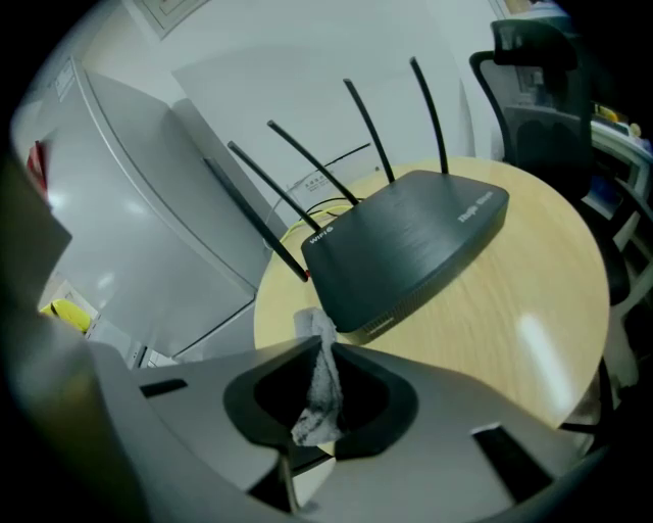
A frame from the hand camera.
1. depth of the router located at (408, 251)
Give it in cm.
13.6
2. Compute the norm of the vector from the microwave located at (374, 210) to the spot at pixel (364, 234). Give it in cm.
No microwave visible
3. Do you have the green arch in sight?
Nope
